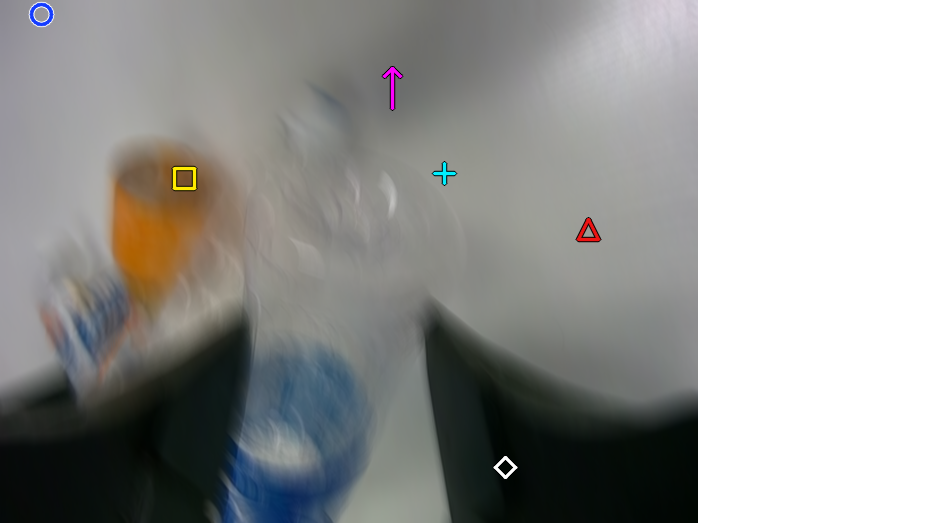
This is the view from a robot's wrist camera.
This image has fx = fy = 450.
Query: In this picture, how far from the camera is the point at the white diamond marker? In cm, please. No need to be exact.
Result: I'd estimate 7 centimeters.
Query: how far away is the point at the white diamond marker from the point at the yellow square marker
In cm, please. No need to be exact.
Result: I'd say 26 centimeters.
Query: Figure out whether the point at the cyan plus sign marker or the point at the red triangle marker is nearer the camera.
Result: That's the point at the red triangle marker.
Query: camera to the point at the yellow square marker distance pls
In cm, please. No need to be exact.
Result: I'd say 28 centimeters.
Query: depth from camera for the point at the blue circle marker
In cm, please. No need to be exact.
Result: The depth is 40 centimeters.
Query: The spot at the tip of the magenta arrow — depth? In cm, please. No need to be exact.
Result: Around 23 centimeters.
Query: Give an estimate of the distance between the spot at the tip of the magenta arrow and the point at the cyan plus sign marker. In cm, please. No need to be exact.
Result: Around 6 centimeters, point to point.
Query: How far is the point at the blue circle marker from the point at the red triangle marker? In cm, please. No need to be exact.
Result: It comes to 48 centimeters.
